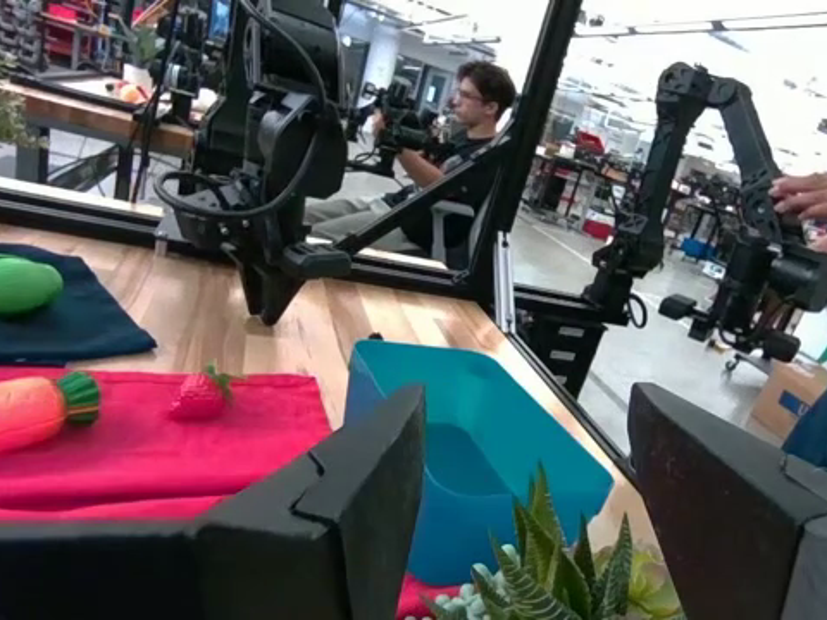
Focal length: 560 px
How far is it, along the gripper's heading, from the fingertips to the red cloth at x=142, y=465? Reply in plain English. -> 18 centimetres forward.
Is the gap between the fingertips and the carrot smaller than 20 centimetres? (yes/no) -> No
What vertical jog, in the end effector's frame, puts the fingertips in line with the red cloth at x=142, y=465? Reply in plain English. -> Move the gripper 14 centimetres down.
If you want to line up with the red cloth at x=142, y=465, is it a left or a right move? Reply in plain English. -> Left.
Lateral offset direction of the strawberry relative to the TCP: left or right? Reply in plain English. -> It's left for the strawberry.
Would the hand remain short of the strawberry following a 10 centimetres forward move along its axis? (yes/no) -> Yes
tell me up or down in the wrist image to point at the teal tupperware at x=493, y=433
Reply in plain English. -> Shift down.
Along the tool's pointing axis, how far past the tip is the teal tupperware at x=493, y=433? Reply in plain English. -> About 30 centimetres along the axis.
